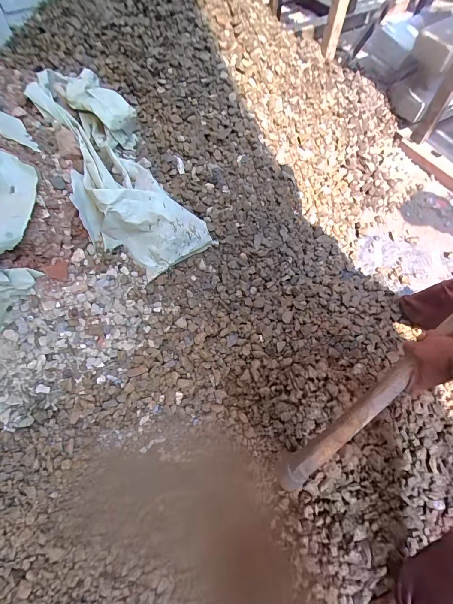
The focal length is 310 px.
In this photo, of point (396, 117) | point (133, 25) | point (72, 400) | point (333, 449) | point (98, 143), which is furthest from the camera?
point (396, 117)

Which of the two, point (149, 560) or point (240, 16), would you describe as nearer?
point (149, 560)

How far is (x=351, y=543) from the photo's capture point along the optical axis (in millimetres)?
680

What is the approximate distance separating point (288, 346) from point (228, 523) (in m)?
0.48

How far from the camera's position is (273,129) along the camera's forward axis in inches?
44.03

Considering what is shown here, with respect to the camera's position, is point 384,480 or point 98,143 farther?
point 98,143

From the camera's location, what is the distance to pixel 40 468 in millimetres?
742

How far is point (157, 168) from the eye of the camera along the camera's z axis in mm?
983

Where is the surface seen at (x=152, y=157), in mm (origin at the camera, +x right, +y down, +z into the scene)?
(-240, -466, 992)

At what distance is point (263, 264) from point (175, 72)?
2.440 ft

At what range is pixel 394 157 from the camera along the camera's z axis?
4.912ft

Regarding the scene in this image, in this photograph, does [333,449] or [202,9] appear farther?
[202,9]

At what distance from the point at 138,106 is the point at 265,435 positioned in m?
1.15

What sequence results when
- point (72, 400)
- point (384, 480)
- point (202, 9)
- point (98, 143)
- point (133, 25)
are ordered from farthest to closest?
point (133, 25) > point (202, 9) > point (98, 143) > point (72, 400) > point (384, 480)

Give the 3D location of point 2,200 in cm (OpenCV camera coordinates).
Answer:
(-53.2, -24.1, 73.0)

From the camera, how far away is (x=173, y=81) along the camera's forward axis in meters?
1.08

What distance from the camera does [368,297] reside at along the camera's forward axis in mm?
1034

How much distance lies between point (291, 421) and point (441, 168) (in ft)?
5.01

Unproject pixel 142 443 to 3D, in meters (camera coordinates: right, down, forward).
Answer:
(-0.230, 0.385, 0.837)

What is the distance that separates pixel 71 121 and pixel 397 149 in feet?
4.75

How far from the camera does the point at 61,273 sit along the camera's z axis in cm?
82.1

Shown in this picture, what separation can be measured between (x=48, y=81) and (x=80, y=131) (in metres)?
0.32

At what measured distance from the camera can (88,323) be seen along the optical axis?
2.735 feet
